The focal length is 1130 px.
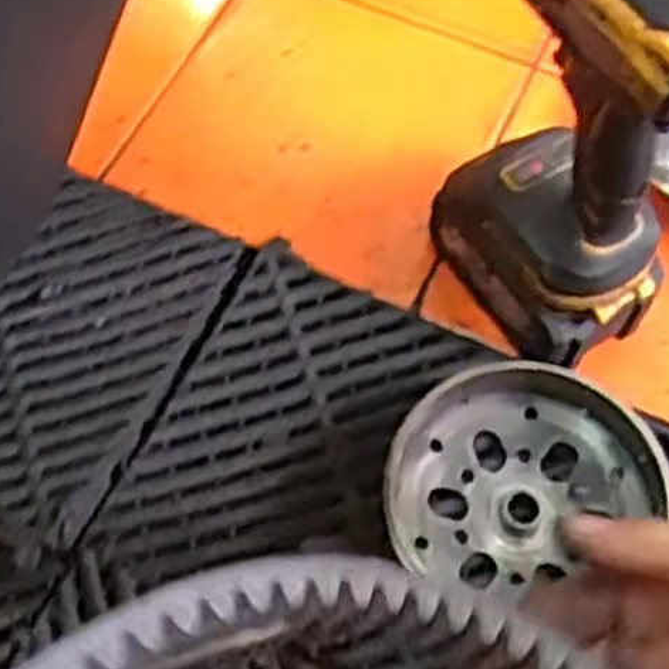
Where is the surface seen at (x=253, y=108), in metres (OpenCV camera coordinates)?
(-0.049, -0.137, 0.680)

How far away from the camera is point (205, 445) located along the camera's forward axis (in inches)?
23.19

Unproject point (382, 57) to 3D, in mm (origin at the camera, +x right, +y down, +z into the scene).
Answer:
(30, -172, 694)

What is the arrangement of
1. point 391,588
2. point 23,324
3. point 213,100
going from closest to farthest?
point 391,588
point 23,324
point 213,100

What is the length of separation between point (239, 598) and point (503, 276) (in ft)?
1.111

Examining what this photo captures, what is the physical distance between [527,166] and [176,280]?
0.201 metres

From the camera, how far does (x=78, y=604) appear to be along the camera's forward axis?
0.549m

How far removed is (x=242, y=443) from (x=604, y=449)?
18.2 centimetres

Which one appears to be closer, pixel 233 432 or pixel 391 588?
pixel 391 588

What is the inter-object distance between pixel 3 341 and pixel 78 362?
43 millimetres

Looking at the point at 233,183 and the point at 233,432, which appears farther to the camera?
the point at 233,183

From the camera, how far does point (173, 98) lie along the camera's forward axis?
0.682 metres

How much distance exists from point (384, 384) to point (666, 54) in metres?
0.253

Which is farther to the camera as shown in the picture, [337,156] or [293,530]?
[337,156]

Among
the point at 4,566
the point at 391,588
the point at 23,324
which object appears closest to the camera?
the point at 391,588

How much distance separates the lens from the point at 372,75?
68.7 cm

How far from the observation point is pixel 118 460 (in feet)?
1.879

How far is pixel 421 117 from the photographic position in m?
0.676

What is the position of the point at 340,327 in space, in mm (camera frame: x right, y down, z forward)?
(3, -4, 613)

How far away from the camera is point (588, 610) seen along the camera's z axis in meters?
0.353

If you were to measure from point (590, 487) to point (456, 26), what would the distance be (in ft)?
1.031

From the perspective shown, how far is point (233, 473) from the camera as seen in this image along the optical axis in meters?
0.582

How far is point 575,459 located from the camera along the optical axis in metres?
0.580
